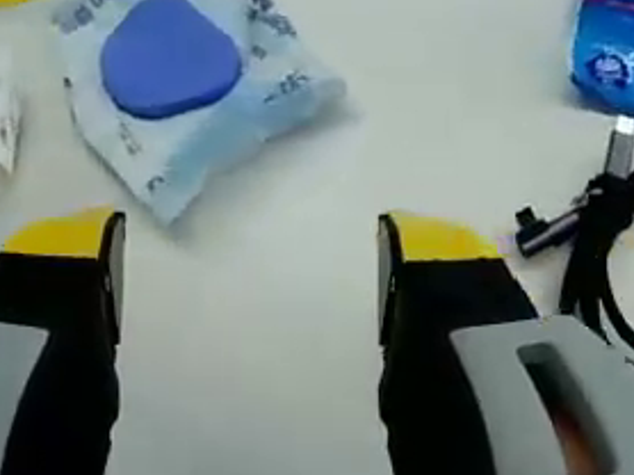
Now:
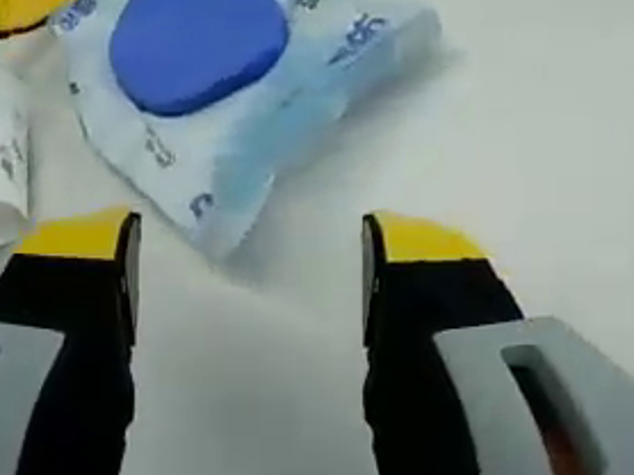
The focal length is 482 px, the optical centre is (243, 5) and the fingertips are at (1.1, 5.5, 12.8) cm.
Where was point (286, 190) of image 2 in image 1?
[217, 184]
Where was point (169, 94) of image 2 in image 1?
[143, 101]
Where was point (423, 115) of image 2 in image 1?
[323, 151]
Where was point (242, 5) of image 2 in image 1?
[210, 44]
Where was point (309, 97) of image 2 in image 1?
[245, 122]
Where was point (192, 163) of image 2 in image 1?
[153, 154]
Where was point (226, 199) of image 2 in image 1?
[174, 184]
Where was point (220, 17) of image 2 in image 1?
[190, 49]
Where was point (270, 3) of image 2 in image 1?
[231, 47]
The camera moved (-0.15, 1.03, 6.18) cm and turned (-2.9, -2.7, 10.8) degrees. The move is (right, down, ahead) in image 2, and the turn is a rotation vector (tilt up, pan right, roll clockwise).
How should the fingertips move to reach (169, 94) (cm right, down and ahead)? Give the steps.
In image 1: (143, 101)
Lens distortion: small
With the camera's turn undone = (143, 101) rotated by (2.9, 2.7, -10.8) degrees = (184, 90)
Parallax in x = 184 - 169 = 15 px
Pixels from centre = 184 - 243 = -59 px
Depth = (focal length * move right - pixels from centre * move ahead) / parallax = (482 * (-0.15) - (-59) * 6.18) / 15 = (-72.3 - (-364.62)) / 15 = 292.32 / 15 = 19.5 cm
Right of the camera = (x - centre x) * depth / focal length = (169 - 243) * 19.5 / 482 = -3.0 cm
Down from the camera = (y - centre y) * depth / focal length = (94 - 5) * 19.5 / 482 = 3.6 cm
Offset = (right, down, depth) - fingertips = (-3.0, 3.6, 19.5) - (1.1, 5.5, 12.8) = (-4.1, -1.9, 6.7) cm
Would closing now pinch that exact spot? no
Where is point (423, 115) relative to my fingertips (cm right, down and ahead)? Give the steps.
In image 1: (323, 151)
Lens distortion: too large to triangulate
Depth by eye: about 14.0 cm
Right of the camera: about 5.6 cm
Down from the camera: about 3.4 cm
Offset = (right, down, depth) - fingertips = (5.6, 3.4, 14.0) - (1.1, 5.5, 12.8) = (4.5, -2.1, 1.2) cm
Would closing now pinch that exact spot? no
